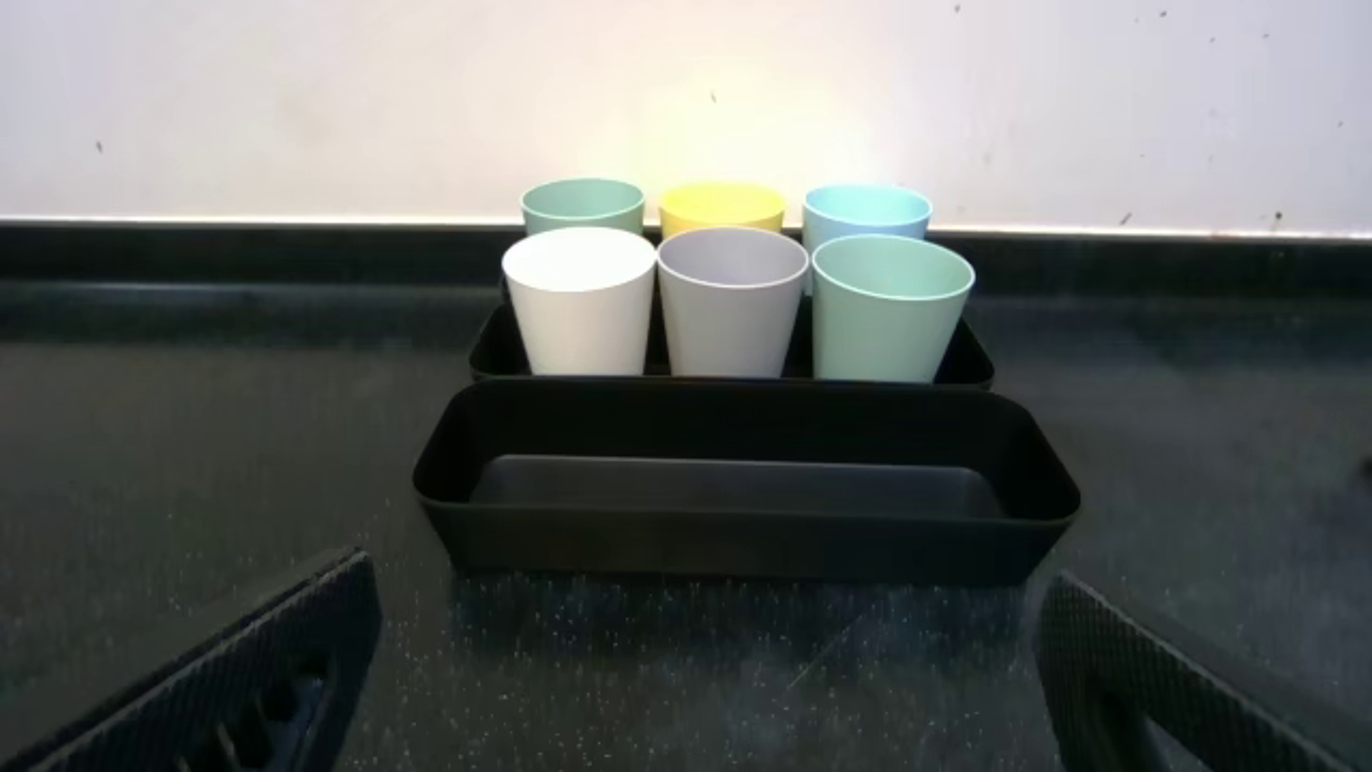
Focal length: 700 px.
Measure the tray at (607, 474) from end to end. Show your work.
True size ≈ 26.5 cm
Edges: (417, 466), (1077, 489)
Size in the image = sqrt((1077 - 417)^2 + (489 - 466)^2) = 660 px
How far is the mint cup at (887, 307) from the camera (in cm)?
31.2
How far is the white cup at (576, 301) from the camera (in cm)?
34.2
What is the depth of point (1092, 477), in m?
0.337
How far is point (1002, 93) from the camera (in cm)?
42.6
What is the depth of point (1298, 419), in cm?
37.9
